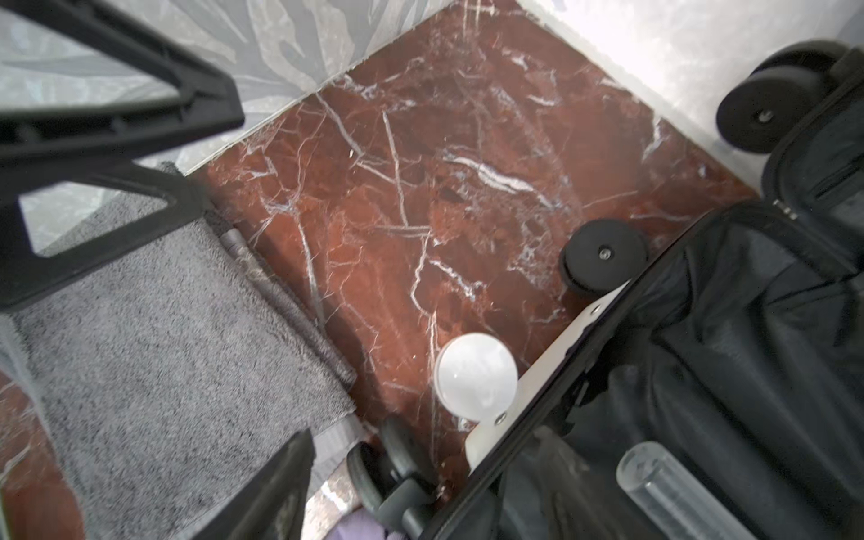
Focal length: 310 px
Q: Which way should the camera pan to bring the gray towel at <172, 381> to the middle of the frame: left or right?
A: left
Q: Taking the black suitcase wheel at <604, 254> as zero, is the gripper's sideways error toward the camera's left or right?
A: left
Q: Suppose a robot drags the gray towel at <172, 381> a little to the left. Relative to the image, is that toward the centre or away from the centre?
A: away from the centre
